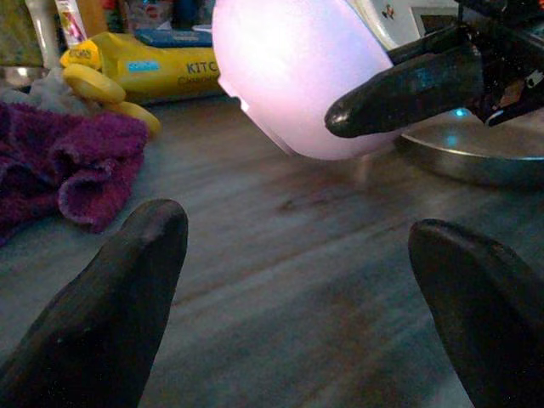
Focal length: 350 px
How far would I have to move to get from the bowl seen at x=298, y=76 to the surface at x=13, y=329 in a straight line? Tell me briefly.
Around 15.2 centimeters.
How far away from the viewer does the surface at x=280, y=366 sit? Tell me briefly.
Its depth is about 11.5 centimeters.
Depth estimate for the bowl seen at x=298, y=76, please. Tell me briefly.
Around 15.3 centimeters.
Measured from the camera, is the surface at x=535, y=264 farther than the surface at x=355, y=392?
yep
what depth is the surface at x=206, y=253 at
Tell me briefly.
It's about 16.3 centimeters away.
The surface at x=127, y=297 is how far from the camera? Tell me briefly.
It's about 6.3 centimeters away.
